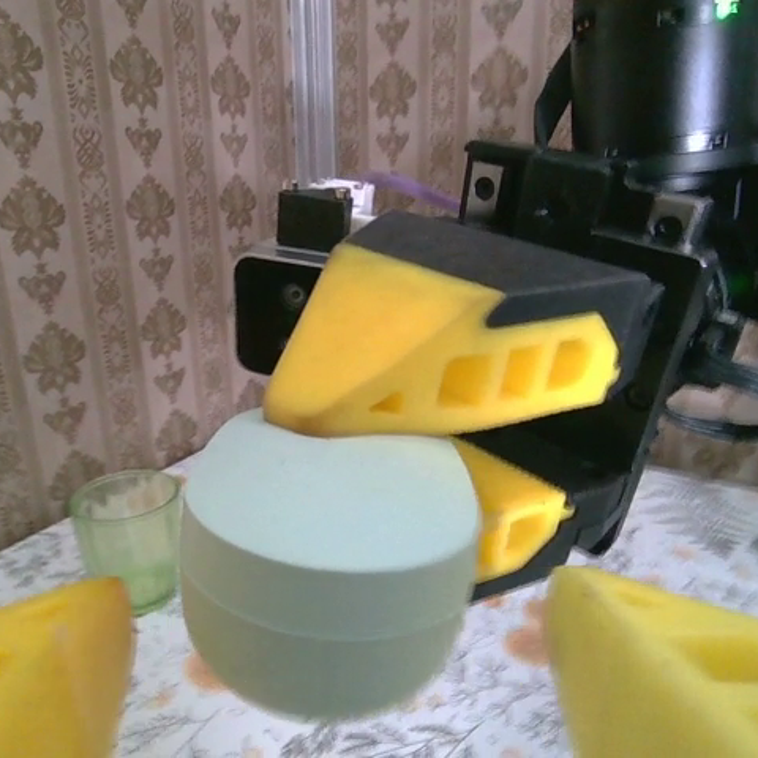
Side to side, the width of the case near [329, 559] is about 0.041 m.
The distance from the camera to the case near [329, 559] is 0.077 m.
